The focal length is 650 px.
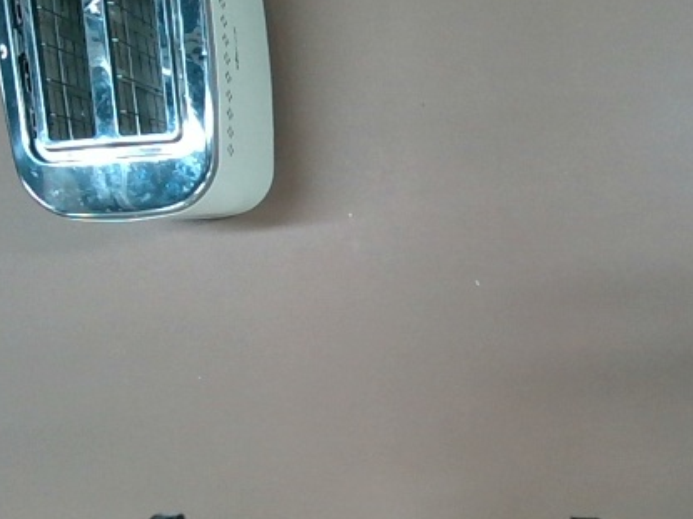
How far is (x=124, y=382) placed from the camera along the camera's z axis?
684mm

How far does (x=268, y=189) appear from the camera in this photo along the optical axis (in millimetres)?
625

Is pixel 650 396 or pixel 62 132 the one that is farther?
pixel 650 396

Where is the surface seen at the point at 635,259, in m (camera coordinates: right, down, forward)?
(0.277, -0.001, 0.596)

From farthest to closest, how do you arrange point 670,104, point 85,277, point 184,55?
point 85,277 > point 670,104 > point 184,55

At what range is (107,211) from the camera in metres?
0.50

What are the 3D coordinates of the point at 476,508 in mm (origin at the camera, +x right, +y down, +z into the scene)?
(133, 255, 634)

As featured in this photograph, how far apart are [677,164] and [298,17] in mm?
382

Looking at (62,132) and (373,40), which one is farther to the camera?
(373,40)

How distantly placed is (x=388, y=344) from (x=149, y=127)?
0.949 ft

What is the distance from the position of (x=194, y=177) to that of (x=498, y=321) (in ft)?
1.02

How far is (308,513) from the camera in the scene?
0.66 meters

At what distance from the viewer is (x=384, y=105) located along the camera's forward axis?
2.050 feet

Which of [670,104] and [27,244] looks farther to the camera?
[27,244]

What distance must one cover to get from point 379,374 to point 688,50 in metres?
0.42

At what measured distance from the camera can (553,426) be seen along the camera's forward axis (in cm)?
61.7

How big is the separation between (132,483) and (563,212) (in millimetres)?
522

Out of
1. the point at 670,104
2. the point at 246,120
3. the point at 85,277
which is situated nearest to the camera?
the point at 246,120

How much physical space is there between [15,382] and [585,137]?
626 mm

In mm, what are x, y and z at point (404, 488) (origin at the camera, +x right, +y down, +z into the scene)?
(60, 235, 645)

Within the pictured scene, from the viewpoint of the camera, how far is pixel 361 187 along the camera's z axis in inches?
24.92

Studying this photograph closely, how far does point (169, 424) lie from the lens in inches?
26.73

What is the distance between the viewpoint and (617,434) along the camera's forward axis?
0.61 metres
